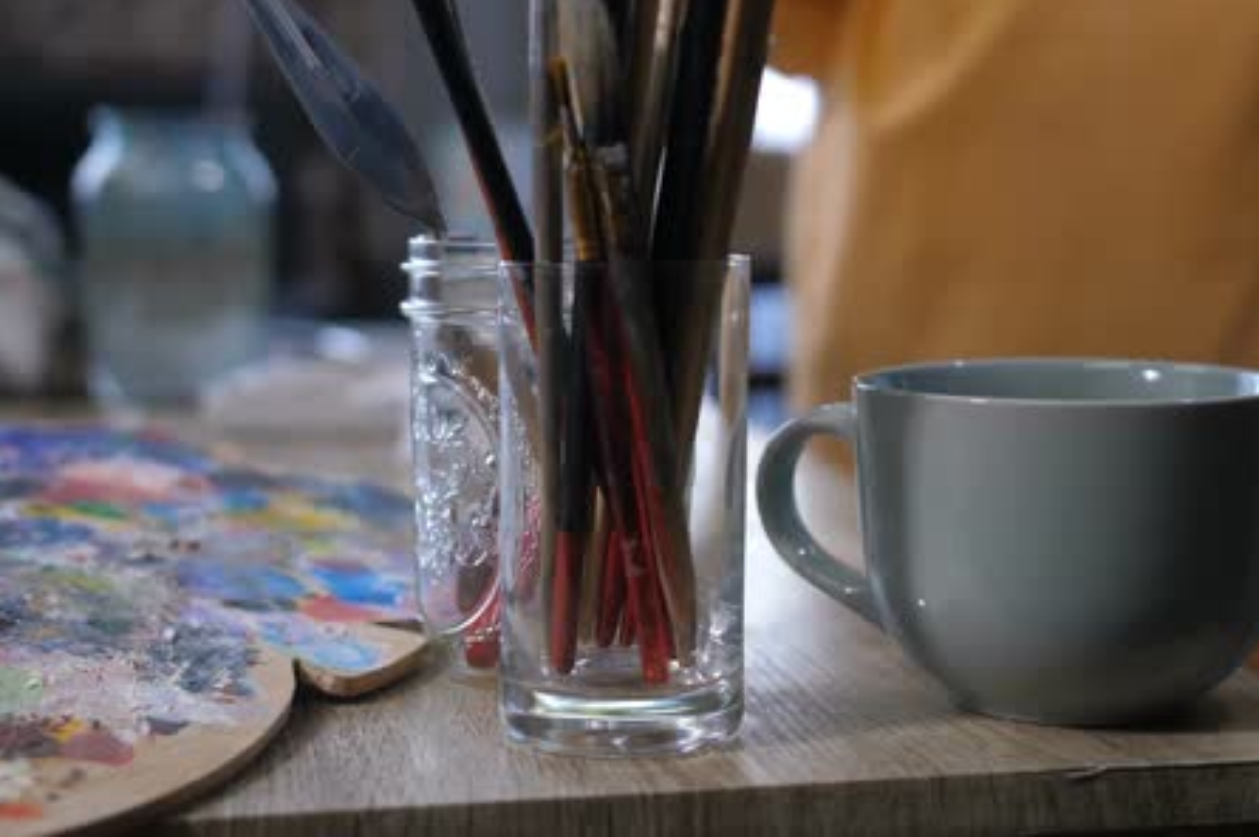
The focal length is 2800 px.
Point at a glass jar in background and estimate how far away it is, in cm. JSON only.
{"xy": [454, 442], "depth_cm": 79.8}
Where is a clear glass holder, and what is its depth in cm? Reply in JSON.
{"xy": [623, 501], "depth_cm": 71.2}
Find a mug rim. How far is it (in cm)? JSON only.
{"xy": [1085, 363], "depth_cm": 80.9}
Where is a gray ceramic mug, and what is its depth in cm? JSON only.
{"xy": [1056, 524], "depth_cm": 71.6}
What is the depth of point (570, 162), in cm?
69.0
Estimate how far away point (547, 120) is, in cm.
69.1
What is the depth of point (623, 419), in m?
0.71
